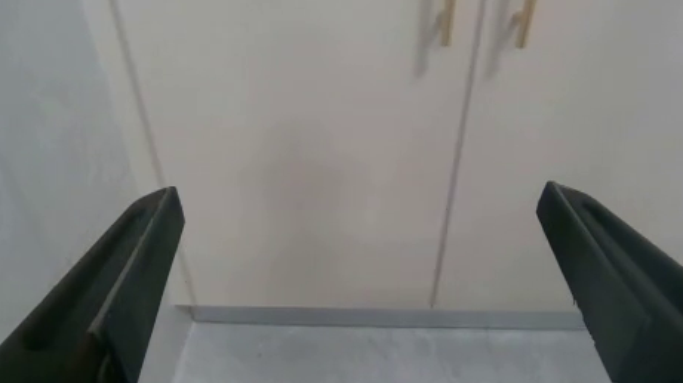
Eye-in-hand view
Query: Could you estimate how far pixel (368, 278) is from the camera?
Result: 71.5 cm.
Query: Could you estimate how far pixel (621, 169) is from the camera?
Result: 61.7 cm.
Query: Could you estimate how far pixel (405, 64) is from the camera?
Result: 53.3 cm.
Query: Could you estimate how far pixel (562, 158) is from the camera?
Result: 60.5 cm.
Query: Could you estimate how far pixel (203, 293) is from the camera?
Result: 72.9 cm.
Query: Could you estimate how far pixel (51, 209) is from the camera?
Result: 45.8 cm.
